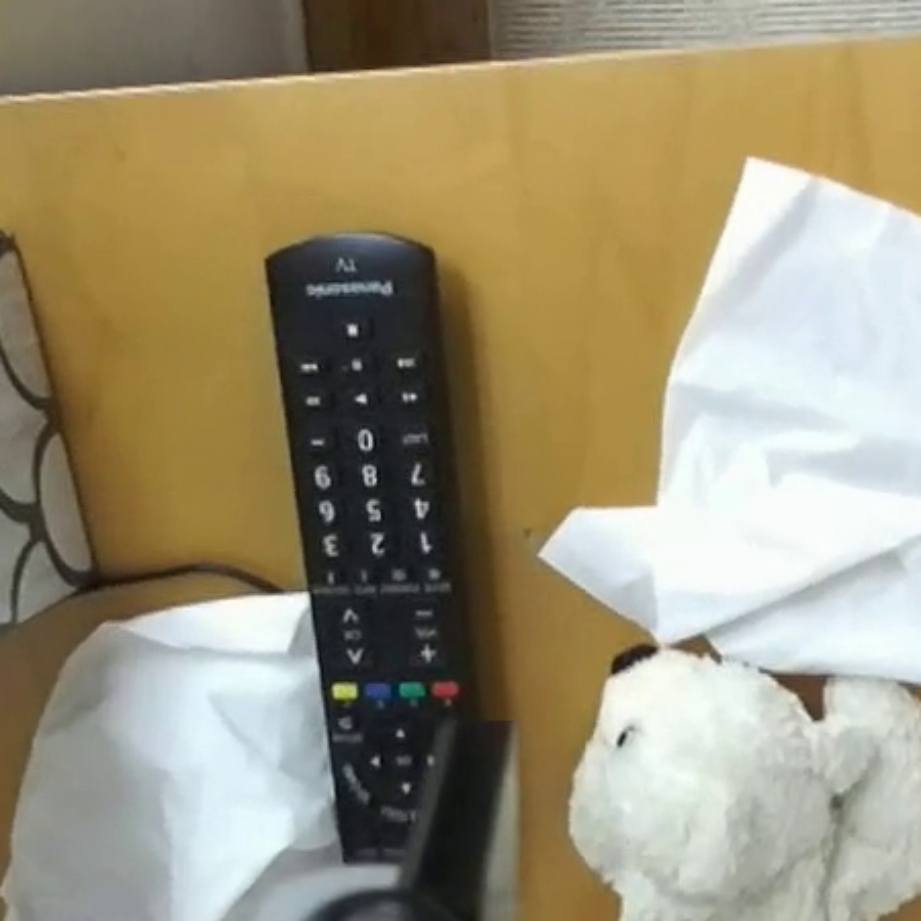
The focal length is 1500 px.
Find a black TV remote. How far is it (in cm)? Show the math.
Position in the image: (359, 342)
Endpoints: (304, 554), (458, 537)
Size in pixels = √((458 - 304)² + (554 - 537)²) = 155 px
Real size ≈ 4.9 cm
Distance from the camera = focal length × real size / size in pixels = 1500 × 4.9 / 155 = 47.4 cm
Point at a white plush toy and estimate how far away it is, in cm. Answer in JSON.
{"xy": [758, 813], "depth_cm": 41.8}
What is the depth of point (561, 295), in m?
0.452
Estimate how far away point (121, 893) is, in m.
0.492
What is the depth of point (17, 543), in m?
0.449
